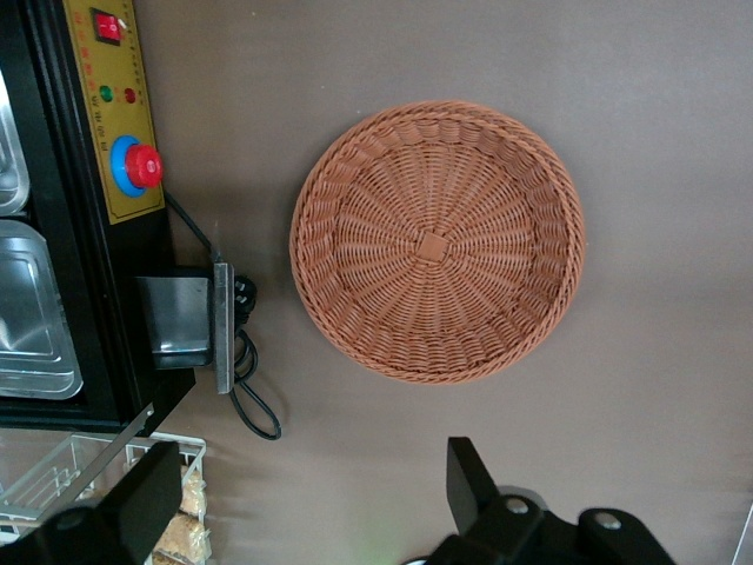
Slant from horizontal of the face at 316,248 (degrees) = 54°
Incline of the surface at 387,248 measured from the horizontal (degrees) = 1°
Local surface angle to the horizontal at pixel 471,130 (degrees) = 62°
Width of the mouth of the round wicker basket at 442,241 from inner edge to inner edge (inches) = 10.8 in
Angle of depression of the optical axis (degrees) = 70°
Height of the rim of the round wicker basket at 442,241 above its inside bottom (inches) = 1.7 in
